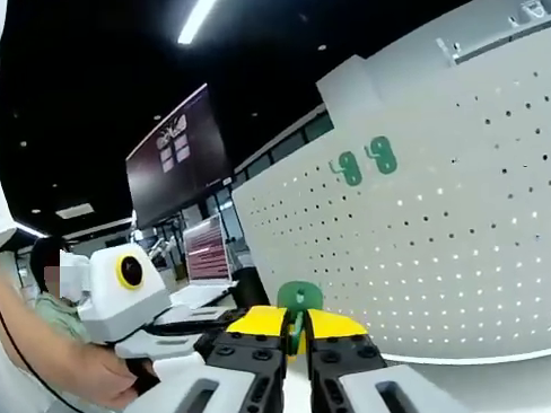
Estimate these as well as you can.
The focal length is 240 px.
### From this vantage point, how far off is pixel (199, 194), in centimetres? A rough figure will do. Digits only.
74

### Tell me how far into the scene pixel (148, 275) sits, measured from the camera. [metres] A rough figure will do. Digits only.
0.17

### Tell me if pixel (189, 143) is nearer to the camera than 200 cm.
Yes.

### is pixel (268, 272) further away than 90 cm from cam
No.

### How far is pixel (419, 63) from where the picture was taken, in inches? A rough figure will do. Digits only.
77

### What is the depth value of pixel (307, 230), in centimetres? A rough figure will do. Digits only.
38

